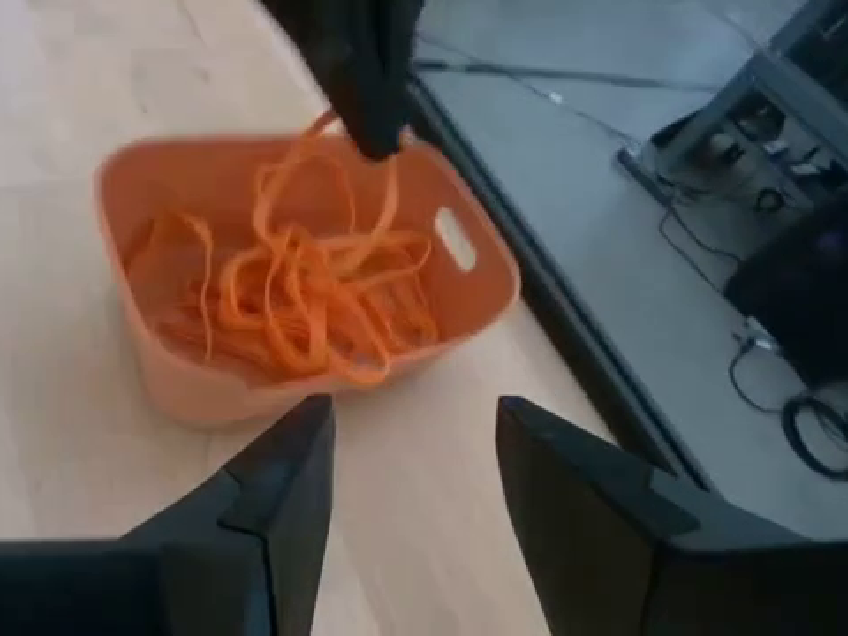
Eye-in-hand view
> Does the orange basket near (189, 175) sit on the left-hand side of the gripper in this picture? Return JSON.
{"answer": true}
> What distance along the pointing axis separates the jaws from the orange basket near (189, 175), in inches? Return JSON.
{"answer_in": 5.1}
